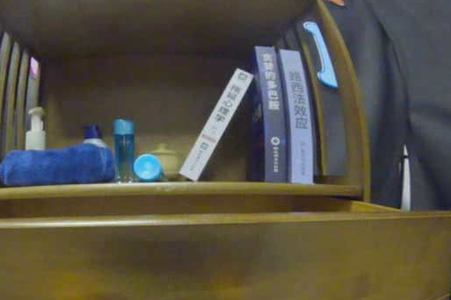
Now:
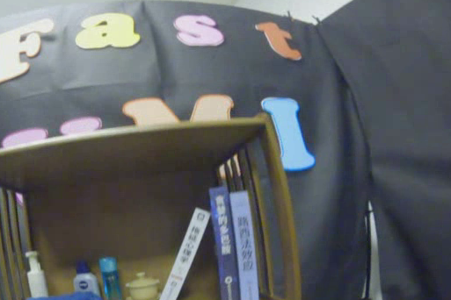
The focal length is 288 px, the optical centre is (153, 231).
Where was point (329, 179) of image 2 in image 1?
[371, 107]
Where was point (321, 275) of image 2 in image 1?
hidden
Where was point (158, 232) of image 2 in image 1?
[185, 113]
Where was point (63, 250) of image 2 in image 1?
[73, 121]
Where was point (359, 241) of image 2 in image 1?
[392, 182]
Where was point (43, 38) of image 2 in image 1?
out of view
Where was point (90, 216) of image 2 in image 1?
[110, 88]
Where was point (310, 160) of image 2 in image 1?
hidden
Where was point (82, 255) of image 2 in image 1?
[93, 129]
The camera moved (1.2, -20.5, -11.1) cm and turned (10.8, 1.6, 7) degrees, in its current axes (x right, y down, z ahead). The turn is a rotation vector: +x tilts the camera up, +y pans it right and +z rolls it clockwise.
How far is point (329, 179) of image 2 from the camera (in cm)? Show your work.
Same point in image 1: (371, 107)
Lens distortion: too large to triangulate
Depth by eye ~ 88.4 cm
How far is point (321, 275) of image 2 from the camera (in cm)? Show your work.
Same point in image 1: hidden, so can't triangulate
Depth by eye ~ 90.2 cm
